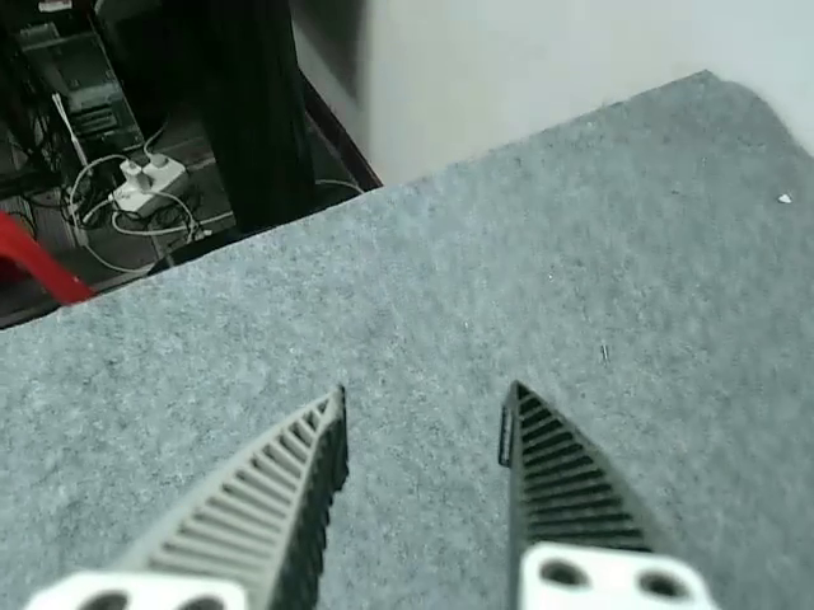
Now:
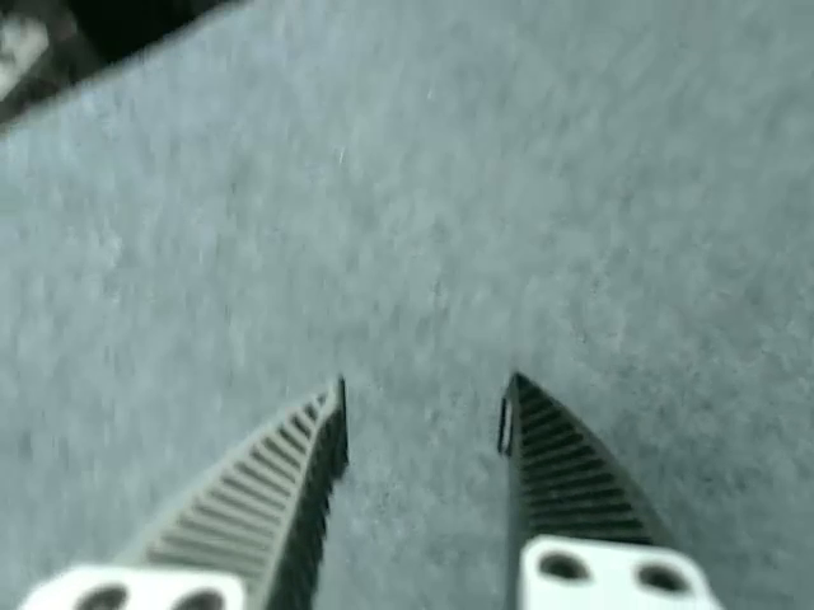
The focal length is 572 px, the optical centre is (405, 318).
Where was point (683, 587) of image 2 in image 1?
on the gripper
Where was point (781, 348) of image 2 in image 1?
out of view
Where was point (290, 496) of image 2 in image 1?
on the gripper
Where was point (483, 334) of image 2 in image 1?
hidden
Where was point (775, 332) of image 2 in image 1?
out of view
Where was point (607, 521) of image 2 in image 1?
on the gripper
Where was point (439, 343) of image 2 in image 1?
hidden
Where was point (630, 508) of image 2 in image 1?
on the gripper
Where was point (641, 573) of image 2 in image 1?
on the gripper
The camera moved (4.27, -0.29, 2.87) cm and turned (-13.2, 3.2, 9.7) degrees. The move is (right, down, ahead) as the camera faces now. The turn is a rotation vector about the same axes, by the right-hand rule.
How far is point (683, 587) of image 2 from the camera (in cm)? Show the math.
Match in image 1: it moves with the camera, so can't triangulate
Depth by eye ≈ 7.4 cm
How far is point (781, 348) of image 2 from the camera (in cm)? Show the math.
Match in image 1: out of view, so can't triangulate
Depth by eye ≈ 27.1 cm
